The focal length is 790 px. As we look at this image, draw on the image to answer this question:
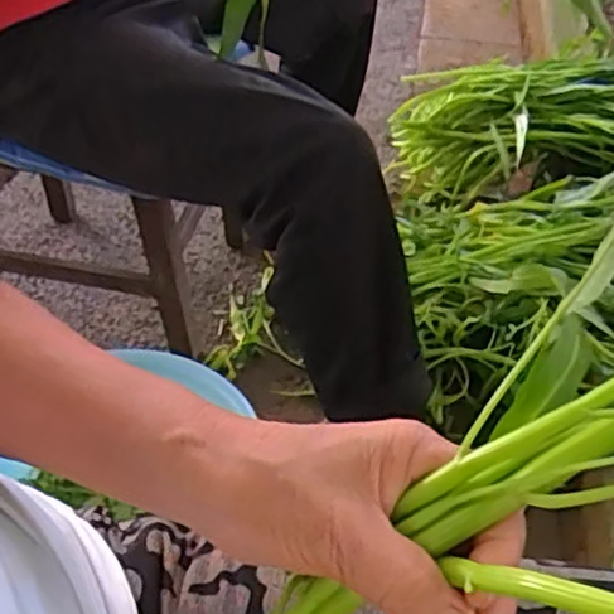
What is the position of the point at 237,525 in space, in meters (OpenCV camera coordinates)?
(-0.025, 0.080, 0.292)

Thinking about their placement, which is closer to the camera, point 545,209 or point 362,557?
point 362,557

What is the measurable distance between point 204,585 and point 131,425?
131mm

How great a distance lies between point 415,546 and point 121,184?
1.995ft

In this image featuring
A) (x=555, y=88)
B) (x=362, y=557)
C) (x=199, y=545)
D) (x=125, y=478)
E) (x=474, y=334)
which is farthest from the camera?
(x=555, y=88)

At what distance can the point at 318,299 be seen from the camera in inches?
29.76

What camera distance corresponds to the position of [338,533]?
0.275m

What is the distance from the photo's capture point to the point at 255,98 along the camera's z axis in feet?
2.322

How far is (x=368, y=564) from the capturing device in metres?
0.273

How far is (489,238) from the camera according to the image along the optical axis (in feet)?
3.570

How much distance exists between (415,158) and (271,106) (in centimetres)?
68.4

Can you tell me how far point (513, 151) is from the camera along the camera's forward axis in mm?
1237

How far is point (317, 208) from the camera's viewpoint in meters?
0.716

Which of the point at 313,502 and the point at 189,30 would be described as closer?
the point at 313,502

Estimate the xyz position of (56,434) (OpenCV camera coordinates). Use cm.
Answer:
(-10.6, 5.4, 34.2)

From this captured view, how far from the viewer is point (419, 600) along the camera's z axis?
0.894 feet

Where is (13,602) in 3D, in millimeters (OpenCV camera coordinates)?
(-114, 115, 316)

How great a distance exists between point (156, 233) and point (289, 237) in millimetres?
231

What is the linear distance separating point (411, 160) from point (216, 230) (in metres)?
0.356

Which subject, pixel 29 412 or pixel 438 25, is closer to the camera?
pixel 29 412

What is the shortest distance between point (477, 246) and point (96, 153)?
54.4 cm

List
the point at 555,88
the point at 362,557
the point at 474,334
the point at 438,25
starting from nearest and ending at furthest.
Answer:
1. the point at 362,557
2. the point at 474,334
3. the point at 555,88
4. the point at 438,25

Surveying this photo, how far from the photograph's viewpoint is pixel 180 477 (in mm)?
307
